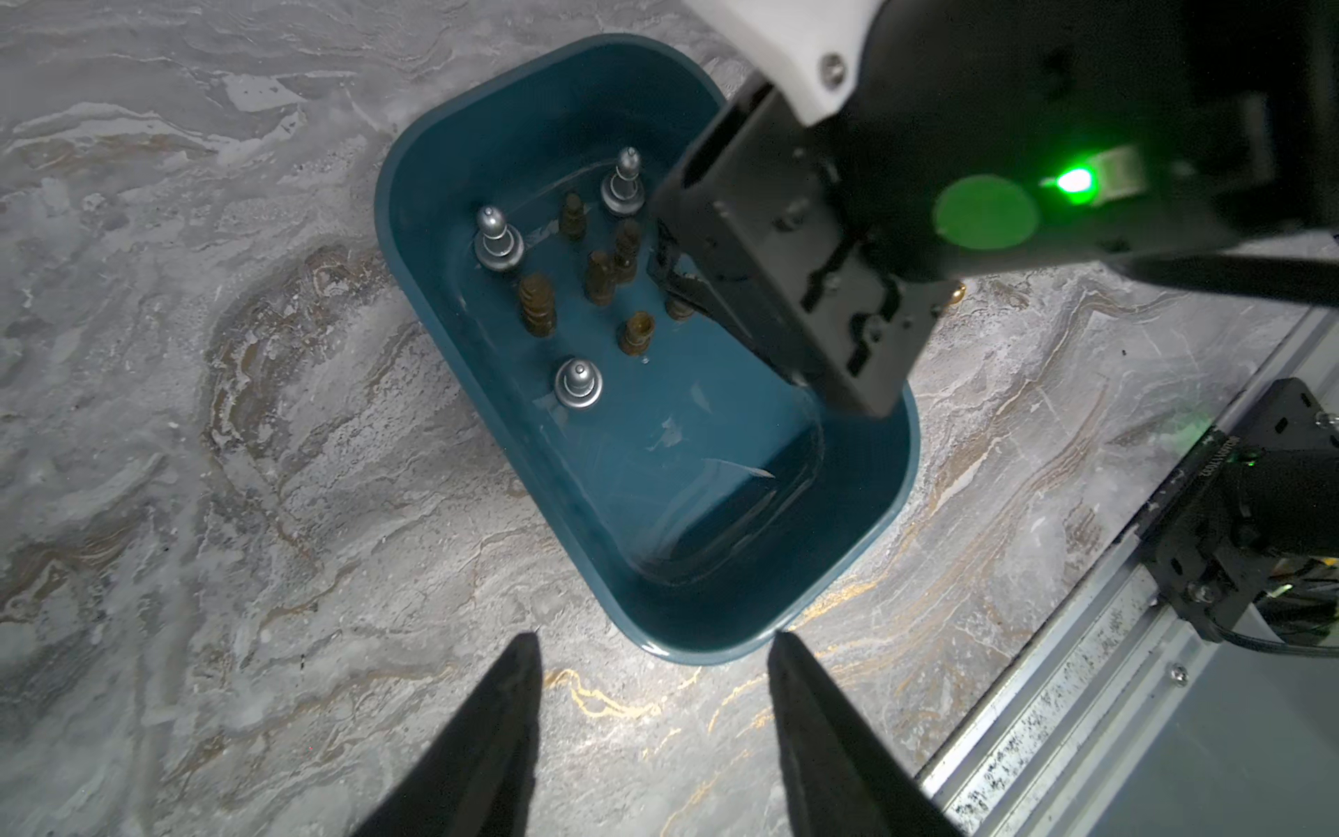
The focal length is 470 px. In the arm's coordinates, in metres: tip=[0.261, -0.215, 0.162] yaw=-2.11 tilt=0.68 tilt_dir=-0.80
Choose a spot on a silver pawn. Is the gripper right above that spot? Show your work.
Silver pawn: at (499, 245)
Where the gripper would land: (615, 582)
Offset right in the picture: about -0.055 m
Offset up in the picture: about 0.146 m
Picture right, in the arm's axes = (cos(yaw), sin(yaw)) = (cos(-2.11), sin(-2.11)) = (-0.513, -0.858)
Picture up, in the arm's axes = (-sin(yaw), cos(yaw)) = (0.858, -0.513)
Move = offset right * picture right + offset up * picture up = -0.055 * (-0.513, -0.858) + 0.146 * (0.858, -0.513) = (0.153, -0.028) m
Target = tip + move = (0.261, -0.215) + (0.153, -0.028) = (0.414, -0.243) m
Length of the move = sqrt(0.153^2 + (-0.028)^2) = 0.156 m
Lined up (within 0.02 m)? 0.156 >= 0.02, so no
